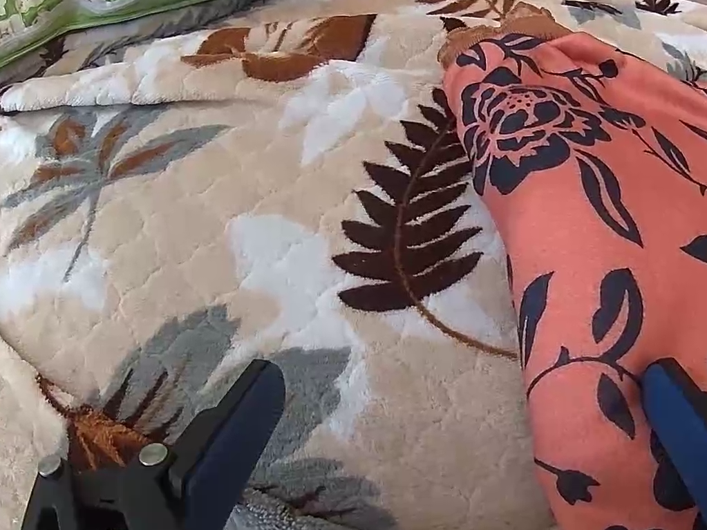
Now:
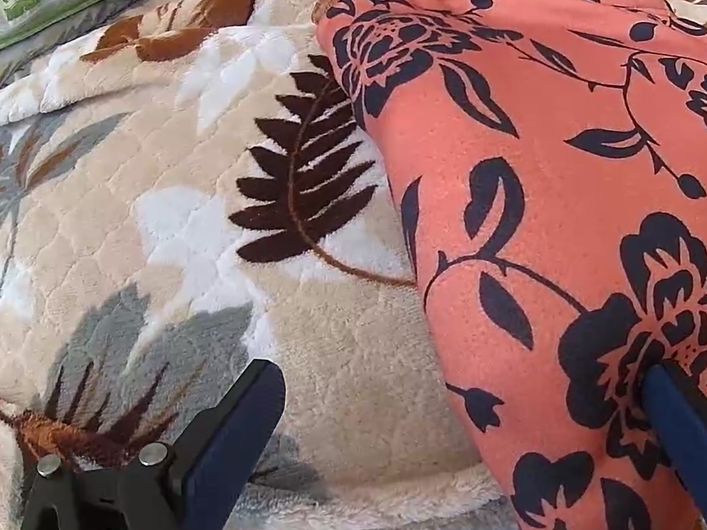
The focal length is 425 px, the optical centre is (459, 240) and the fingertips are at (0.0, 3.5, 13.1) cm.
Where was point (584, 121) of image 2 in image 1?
[696, 227]
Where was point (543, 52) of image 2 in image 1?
[663, 145]
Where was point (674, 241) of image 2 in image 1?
out of view
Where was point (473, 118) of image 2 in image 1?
[605, 222]
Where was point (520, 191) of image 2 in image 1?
[640, 305]
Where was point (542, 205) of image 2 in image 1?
[656, 315]
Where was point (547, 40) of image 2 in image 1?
[666, 131]
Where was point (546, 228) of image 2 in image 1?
[660, 334]
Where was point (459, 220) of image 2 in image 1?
[586, 324]
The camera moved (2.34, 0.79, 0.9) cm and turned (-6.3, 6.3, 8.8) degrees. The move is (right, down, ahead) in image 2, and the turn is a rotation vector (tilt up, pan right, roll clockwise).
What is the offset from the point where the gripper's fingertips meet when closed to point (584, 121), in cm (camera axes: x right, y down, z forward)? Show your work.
Match in image 1: (696, 227)
Lens distortion: too large to triangulate
Depth ≈ 13.5 cm
Right of the camera ≈ 4.2 cm
Down from the camera ≈ -4.0 cm
From the fingertips = (right, down, depth) - fingertips = (4.2, -4.0, 13.5) - (0.0, 3.5, 13.1) = (4.2, -7.5, 0.4) cm
Would closing now pinch that exact spot? no
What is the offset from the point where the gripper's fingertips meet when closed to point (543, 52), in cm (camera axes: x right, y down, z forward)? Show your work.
Match in image 1: (663, 145)
Lens distortion: too large to triangulate
Depth ≈ 15.8 cm
Right of the camera ≈ 3.4 cm
Down from the camera ≈ -7.7 cm
From the fingertips = (right, down, depth) - fingertips = (3.4, -7.7, 15.8) - (0.0, 3.5, 13.1) = (3.4, -11.2, 2.7) cm
Would closing now pinch that exact spot? no
